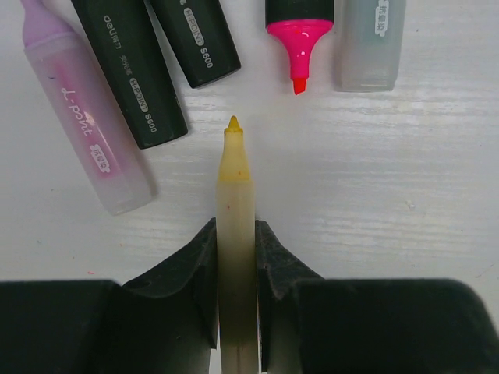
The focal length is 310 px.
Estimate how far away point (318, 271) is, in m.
0.162
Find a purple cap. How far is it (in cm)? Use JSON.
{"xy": [44, 25], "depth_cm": 12.4}
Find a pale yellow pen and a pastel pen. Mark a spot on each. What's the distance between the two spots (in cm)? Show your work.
Pale yellow pen: at (235, 185), depth ≈ 11.5 cm
Pastel pen: at (59, 58), depth ≈ 12.5 cm
Gap across the image ≈ 9.0 cm
Depth gap = 12.5 − 11.5 = 1.0 cm
Straight-line distance = √(gap across the image² + depth gap²) = √(9.0² + 1.0²) = 9.1 cm
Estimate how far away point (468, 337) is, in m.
0.030
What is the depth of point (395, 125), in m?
0.141
